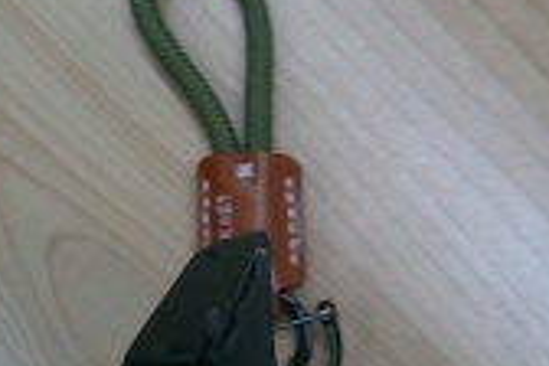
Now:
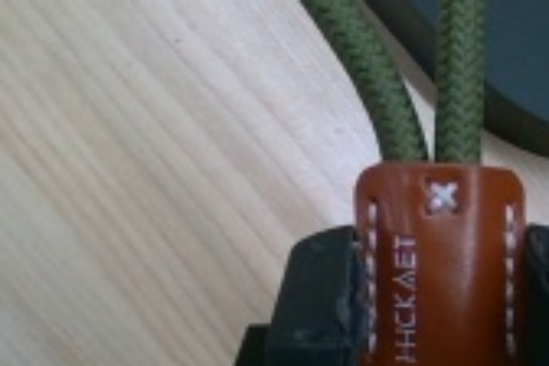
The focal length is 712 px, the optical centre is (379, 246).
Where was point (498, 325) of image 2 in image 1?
moved
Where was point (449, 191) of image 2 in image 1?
moved
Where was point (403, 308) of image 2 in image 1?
moved
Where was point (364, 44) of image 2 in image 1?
moved
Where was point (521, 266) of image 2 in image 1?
on the gripper
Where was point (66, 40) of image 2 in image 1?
out of view
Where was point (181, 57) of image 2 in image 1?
out of view
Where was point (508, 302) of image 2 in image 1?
moved
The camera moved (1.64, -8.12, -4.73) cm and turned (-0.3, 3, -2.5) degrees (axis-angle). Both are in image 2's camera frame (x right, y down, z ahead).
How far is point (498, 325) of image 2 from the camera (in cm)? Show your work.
Match in image 1: it moved, so can't triangulate
Estimated depth ≈ 9.8 cm
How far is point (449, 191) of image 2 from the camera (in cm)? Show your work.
Match in image 1: it moved, so can't triangulate
Estimated depth ≈ 9.7 cm
